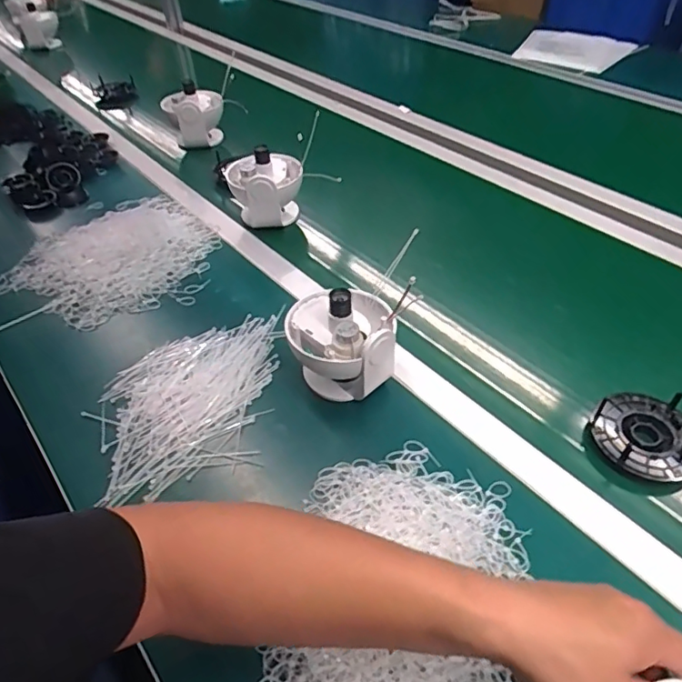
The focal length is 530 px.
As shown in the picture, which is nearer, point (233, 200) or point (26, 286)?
point (26, 286)

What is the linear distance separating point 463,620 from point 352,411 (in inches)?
11.83

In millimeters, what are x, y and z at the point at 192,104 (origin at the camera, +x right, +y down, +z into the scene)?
(-274, -436, 972)

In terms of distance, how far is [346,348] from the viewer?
52.4 centimetres

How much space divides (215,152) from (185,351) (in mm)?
531

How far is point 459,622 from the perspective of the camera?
0.961 feet

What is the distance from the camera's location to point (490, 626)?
290 millimetres

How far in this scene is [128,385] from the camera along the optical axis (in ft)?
1.980

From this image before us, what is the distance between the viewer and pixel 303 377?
60.4 centimetres

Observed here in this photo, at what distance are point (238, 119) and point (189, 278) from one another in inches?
19.08

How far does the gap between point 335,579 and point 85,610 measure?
13.9cm

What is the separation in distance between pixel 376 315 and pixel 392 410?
107mm

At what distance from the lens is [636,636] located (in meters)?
0.294

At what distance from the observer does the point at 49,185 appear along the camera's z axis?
902 millimetres

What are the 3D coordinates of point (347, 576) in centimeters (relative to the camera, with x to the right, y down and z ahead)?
(0.4, 13.8, 30.8)

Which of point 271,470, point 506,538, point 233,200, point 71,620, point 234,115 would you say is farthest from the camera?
point 234,115

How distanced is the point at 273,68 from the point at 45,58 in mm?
806

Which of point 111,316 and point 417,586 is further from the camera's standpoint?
point 111,316

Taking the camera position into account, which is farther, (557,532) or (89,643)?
(557,532)

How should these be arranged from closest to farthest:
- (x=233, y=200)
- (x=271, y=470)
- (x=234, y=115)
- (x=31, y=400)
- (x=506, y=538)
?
(x=506, y=538) → (x=271, y=470) → (x=31, y=400) → (x=233, y=200) → (x=234, y=115)

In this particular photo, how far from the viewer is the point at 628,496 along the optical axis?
50.8 centimetres

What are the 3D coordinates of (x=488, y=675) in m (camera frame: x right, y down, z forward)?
(0.108, 0.243, 0.385)

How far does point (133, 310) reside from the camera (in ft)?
2.305
